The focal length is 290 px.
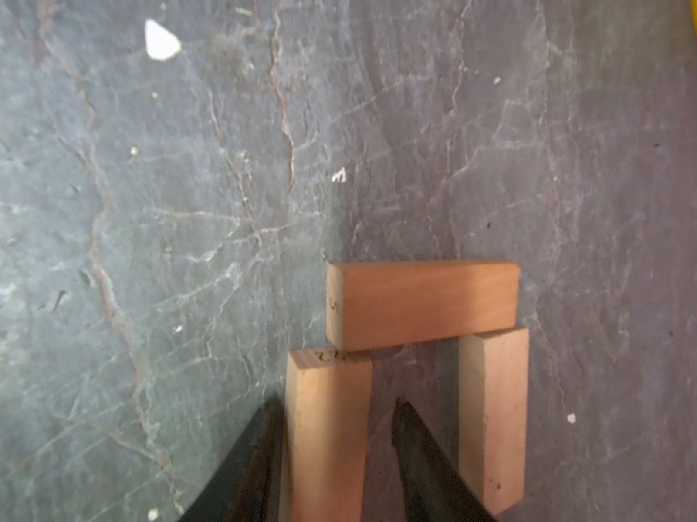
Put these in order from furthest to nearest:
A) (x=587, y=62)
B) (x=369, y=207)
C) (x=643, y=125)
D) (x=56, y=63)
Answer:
(x=643, y=125)
(x=587, y=62)
(x=369, y=207)
(x=56, y=63)

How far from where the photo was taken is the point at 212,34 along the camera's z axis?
0.08 m

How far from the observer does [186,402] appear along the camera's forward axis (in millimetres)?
87

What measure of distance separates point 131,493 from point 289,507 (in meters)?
0.05

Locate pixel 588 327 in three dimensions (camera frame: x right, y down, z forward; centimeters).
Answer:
(13.3, 3.4, 17.2)

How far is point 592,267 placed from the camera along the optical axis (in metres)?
0.17

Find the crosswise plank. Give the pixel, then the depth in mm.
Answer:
[422, 300], 103 mm

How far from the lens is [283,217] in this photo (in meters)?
0.09

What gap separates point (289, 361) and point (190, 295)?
37mm

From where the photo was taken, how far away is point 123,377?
8.0 centimetres

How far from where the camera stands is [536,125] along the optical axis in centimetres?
13.8

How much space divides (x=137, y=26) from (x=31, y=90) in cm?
3.0

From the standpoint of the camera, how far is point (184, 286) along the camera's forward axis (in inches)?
3.31

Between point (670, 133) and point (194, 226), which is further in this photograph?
point (670, 133)

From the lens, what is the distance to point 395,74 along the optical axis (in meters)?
0.11

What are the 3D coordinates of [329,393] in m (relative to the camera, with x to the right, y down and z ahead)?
(-0.006, 0.038, 0.091)

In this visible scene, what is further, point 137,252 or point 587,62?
point 587,62

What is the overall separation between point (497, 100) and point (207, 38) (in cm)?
11.3
